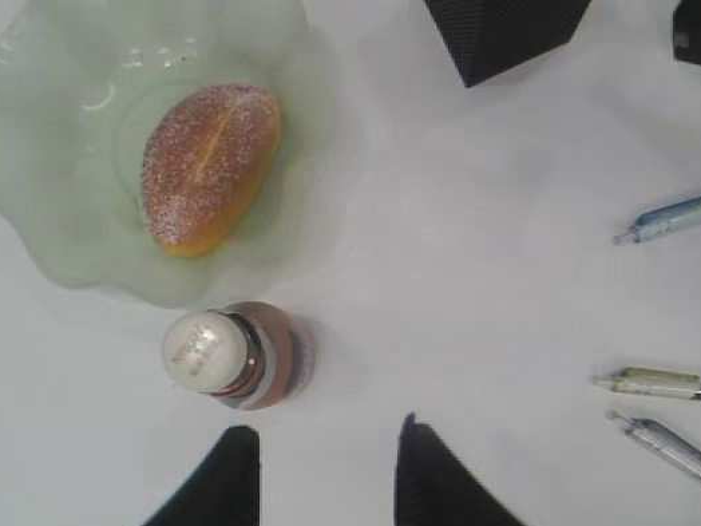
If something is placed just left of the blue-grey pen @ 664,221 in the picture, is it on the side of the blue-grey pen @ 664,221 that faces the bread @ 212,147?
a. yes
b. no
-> a
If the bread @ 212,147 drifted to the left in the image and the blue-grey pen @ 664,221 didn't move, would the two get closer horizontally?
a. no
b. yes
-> a
